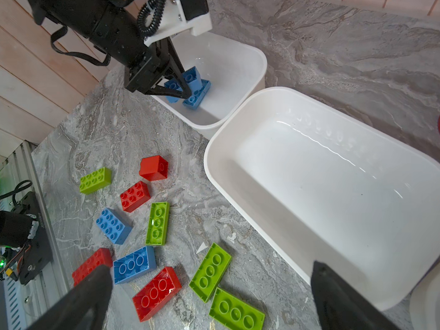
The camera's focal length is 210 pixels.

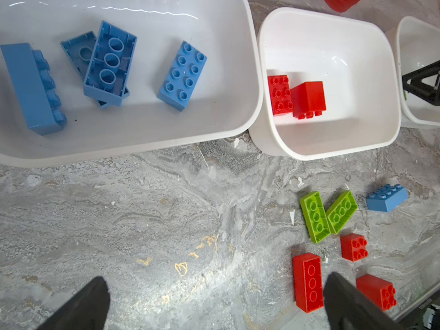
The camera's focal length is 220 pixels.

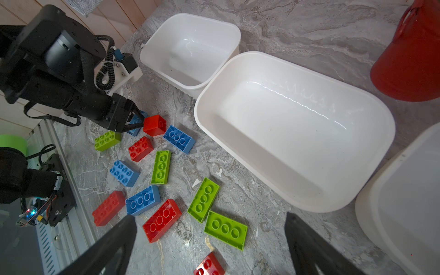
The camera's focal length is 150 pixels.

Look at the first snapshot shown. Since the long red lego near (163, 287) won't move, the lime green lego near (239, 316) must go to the left in the image to meet it.
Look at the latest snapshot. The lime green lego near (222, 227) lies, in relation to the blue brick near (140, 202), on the right side of it in the image.
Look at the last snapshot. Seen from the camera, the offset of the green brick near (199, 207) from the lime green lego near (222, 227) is 3.8 centimetres to the left, 1.9 centimetres up and 2.5 centimetres forward.
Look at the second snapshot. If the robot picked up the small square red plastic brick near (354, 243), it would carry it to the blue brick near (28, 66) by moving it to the left in the frame.
